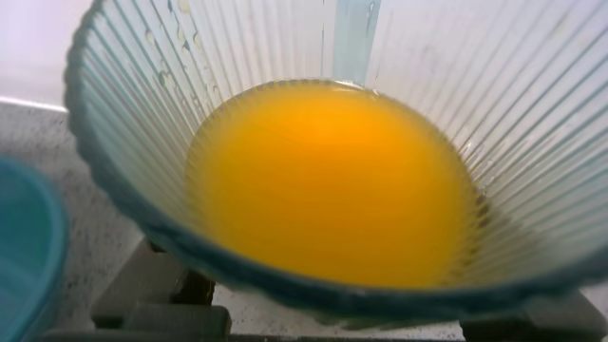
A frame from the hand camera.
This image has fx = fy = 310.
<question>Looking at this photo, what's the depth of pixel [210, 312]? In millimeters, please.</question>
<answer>65 mm</answer>
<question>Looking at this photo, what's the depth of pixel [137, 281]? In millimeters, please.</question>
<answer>70 mm</answer>
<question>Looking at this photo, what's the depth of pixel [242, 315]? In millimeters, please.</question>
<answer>200 mm</answer>
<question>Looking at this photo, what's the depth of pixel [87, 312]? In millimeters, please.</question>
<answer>189 mm</answer>
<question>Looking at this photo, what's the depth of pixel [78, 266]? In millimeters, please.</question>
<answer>203 mm</answer>
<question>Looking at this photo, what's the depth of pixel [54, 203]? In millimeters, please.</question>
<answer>141 mm</answer>
